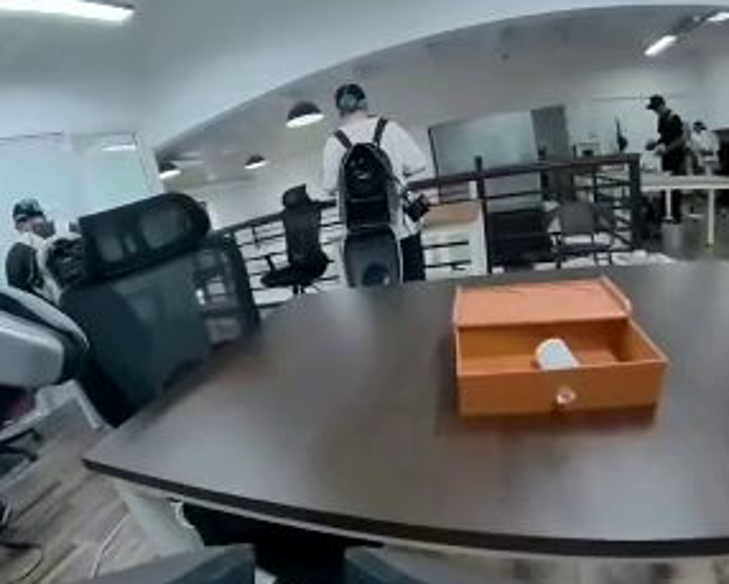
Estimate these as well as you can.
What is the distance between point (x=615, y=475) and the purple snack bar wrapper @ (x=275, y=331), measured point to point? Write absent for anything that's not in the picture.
absent

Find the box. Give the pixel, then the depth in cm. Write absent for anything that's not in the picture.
(x=559, y=394), 42.3cm

